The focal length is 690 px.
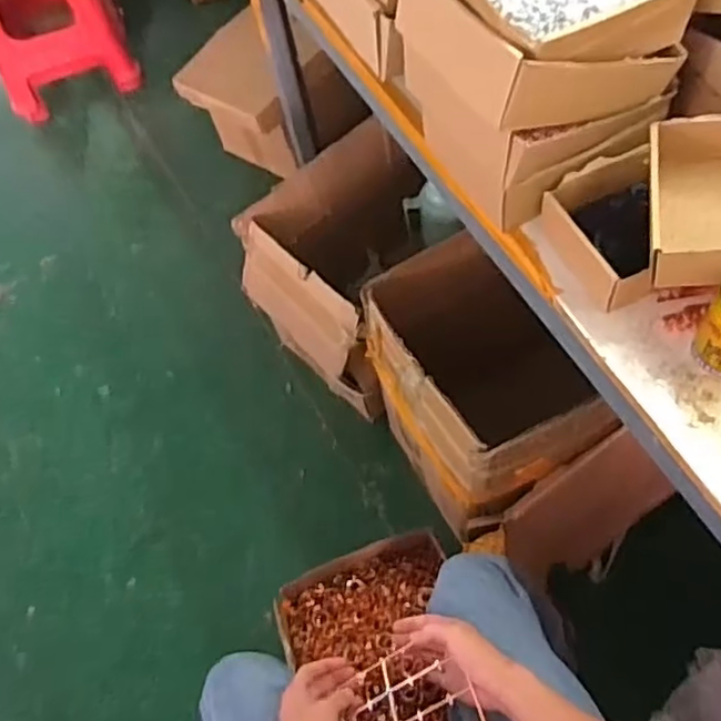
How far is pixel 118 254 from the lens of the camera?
1659 mm

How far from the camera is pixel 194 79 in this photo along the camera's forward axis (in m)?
1.598

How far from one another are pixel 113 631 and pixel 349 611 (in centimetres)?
50.1

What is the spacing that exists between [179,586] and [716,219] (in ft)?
3.481

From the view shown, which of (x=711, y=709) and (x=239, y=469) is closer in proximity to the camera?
(x=711, y=709)

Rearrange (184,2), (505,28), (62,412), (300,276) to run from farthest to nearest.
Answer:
(184,2)
(62,412)
(300,276)
(505,28)

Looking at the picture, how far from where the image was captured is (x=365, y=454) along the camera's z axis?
1374mm

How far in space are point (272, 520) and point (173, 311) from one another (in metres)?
0.541

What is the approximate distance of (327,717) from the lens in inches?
25.39

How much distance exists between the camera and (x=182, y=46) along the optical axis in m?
1.977

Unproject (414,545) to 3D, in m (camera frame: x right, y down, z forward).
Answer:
(0.086, 0.294, 1.076)

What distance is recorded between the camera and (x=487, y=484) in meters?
0.925

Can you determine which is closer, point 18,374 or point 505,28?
point 505,28

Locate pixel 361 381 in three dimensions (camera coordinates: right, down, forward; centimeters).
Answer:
(0.2, 4.0, 126.6)

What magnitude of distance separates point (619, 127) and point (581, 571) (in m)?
0.739

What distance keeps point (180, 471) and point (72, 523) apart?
8.88 inches

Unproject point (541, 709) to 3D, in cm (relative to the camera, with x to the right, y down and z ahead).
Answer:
(15.9, 30.6, 57.6)

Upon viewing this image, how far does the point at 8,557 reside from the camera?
4.371ft

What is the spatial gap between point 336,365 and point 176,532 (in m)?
0.449

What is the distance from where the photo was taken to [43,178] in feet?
5.970

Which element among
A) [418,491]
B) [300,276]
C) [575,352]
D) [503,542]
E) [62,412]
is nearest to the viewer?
[575,352]

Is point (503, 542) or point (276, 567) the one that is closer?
point (503, 542)

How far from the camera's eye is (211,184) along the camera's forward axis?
1.695m
